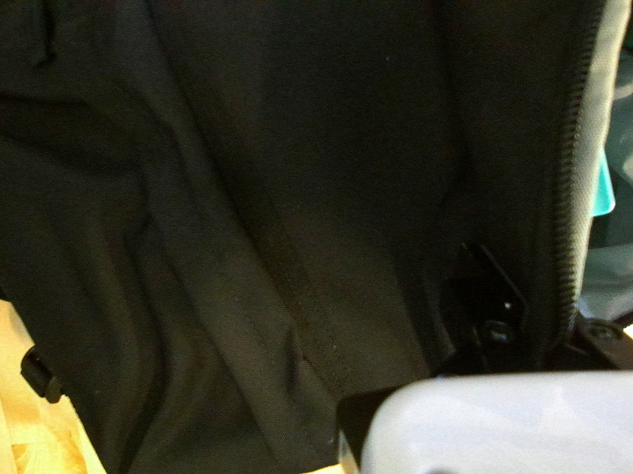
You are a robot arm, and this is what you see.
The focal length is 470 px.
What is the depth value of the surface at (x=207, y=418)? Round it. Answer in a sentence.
The surface at (x=207, y=418) appears at a camera distance of 29 cm.

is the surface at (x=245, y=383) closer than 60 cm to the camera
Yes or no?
yes

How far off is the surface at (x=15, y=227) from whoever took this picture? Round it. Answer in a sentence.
The surface at (x=15, y=227) has a depth from the camera of 28 cm.

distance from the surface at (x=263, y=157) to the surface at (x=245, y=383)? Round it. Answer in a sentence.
The segment joining the surface at (x=263, y=157) and the surface at (x=245, y=383) has a length of 13 cm.

